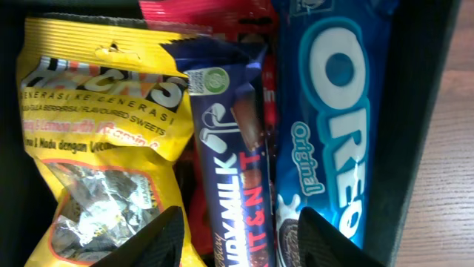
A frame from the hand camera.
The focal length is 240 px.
forward distance from the gripper tips along the tool axis to the blue packet at (335, 30) (cm): 2.3
the blue packet at (335, 30) lateral offset from the gripper axis (cm; use signs: + is left): -3.6
